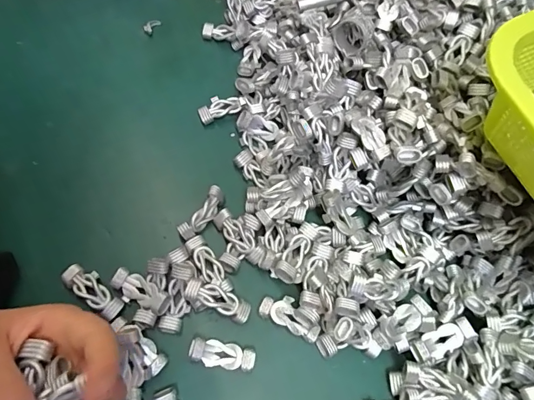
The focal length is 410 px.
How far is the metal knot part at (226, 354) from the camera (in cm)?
26.9
